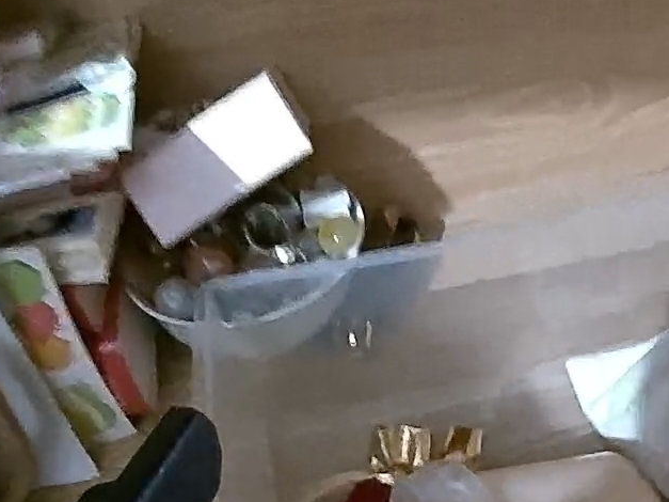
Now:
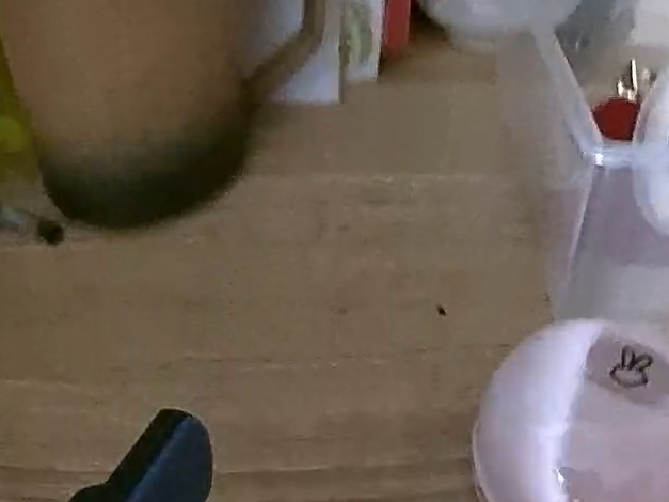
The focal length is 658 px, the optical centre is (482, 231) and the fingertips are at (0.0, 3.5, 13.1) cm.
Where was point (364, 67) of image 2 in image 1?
[116, 429]
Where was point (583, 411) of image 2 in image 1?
out of view
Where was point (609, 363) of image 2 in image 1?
out of view
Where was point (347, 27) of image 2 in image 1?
[74, 409]
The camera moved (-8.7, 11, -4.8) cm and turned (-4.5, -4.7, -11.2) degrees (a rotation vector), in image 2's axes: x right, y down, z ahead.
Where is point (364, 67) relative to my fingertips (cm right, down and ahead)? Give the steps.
Match in image 1: (116, 429)
Lens distortion: too large to triangulate
Estimated depth ≈ 29.7 cm
Right of the camera ≈ -5.5 cm
Down from the camera ≈ -7.6 cm
From the fingertips = (right, down, depth) - fingertips = (-5.5, -7.6, 29.7) - (0.0, 3.5, 13.1) = (-5.5, -11.1, 16.6) cm
Would closing now pinch that exact spot? no
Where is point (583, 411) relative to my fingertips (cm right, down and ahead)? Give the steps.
Match in image 1: out of view, so can't triangulate
Estimated depth ≈ 13.6 cm
Right of the camera ≈ 2.2 cm
Down from the camera ≈ 3.9 cm
From the fingertips = (right, down, depth) - fingertips = (2.2, 3.9, 13.6) - (0.0, 3.5, 13.1) = (2.2, 0.4, 0.5) cm
Would closing now pinch that exact spot? maybe
